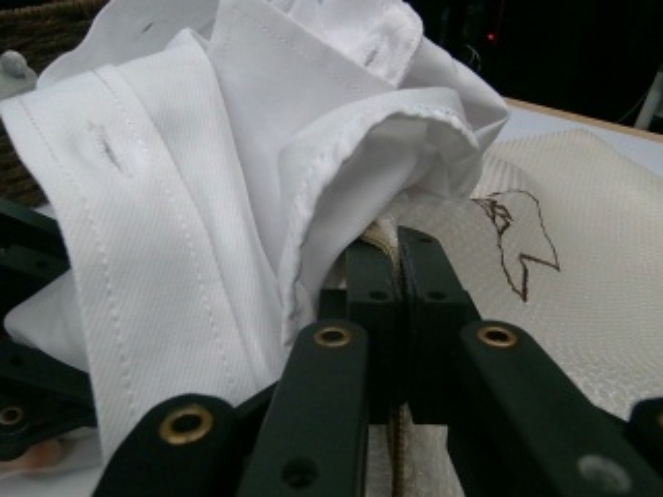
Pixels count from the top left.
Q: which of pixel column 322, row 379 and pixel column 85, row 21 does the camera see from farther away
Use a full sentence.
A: Measured from the camera, the farther of pixel column 322, row 379 and pixel column 85, row 21 is pixel column 85, row 21.
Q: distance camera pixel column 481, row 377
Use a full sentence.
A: Looking through the camera, pixel column 481, row 377 is about 6.2 cm away.
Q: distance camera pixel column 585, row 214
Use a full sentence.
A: The estimated depth of pixel column 585, row 214 from the camera is 26.8 cm.
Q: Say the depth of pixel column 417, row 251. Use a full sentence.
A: The camera depth at pixel column 417, row 251 is 9.8 cm.
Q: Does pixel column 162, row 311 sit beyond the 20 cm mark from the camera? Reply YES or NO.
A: NO
